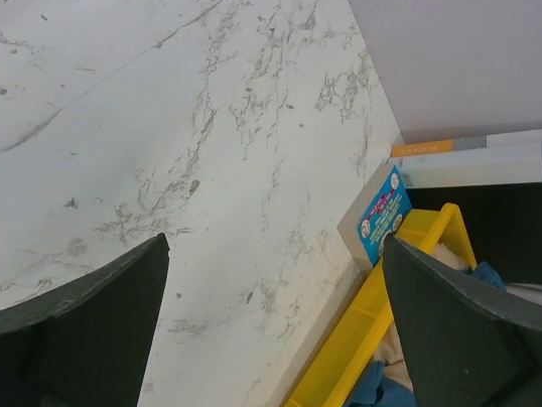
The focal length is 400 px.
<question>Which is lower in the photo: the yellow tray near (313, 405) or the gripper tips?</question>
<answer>the yellow tray near (313, 405)</answer>
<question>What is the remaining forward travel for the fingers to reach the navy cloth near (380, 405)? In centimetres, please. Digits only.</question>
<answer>1.1</answer>
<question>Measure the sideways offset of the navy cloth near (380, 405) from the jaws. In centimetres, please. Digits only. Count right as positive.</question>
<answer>10.6</answer>
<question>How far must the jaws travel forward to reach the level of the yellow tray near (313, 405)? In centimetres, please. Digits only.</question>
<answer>1.1</answer>
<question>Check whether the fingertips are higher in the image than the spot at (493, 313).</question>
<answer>yes</answer>
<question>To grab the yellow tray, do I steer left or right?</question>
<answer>right</answer>
